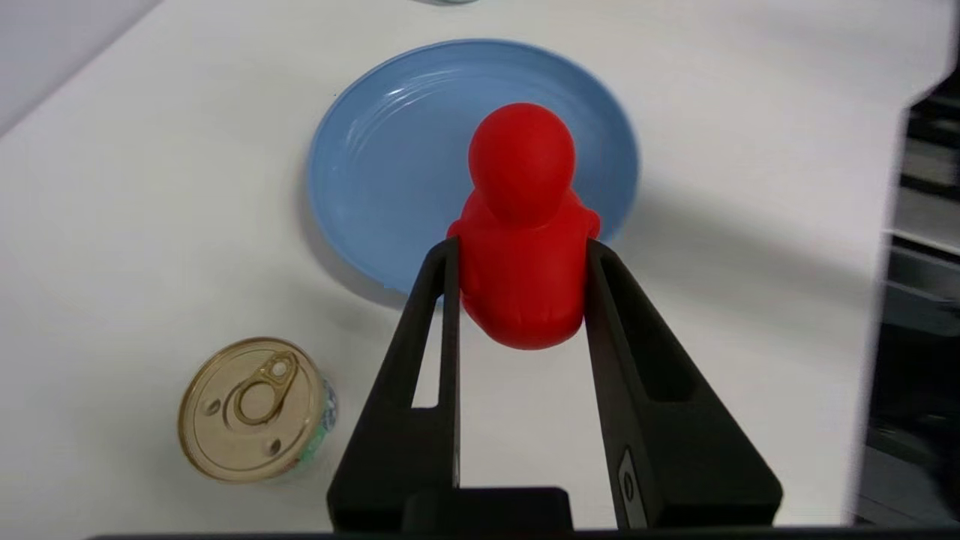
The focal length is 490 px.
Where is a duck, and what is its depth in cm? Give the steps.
Location: (522, 226)
Edges: (502, 344), (546, 109)
Span in pixels = √((546 − 502)² + (344 − 109)²) = 239 px
True span ≈ 5.3 cm
Depth = focal length × true span ÷ span in pixels = 490 × 5.3 ÷ 239 = 10.9 cm
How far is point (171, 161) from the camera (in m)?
0.335
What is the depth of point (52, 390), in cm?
26.6
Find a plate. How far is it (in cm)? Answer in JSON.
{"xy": [391, 150], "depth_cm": 32.3}
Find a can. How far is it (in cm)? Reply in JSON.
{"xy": [250, 409], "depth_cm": 22.2}
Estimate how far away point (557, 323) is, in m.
0.108
